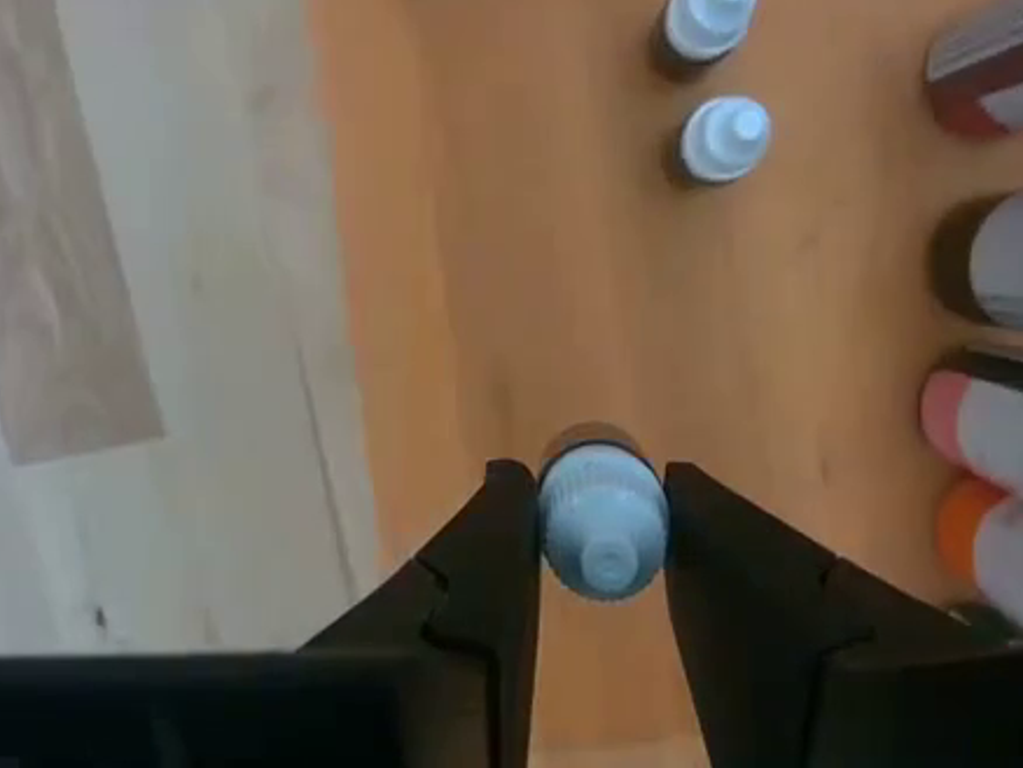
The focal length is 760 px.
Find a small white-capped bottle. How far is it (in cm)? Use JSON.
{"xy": [722, 141], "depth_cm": 16.2}
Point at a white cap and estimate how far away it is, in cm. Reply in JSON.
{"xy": [713, 3], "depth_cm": 15.4}
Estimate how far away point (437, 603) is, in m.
0.066
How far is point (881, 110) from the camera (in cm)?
19.6
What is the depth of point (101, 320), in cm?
20.7
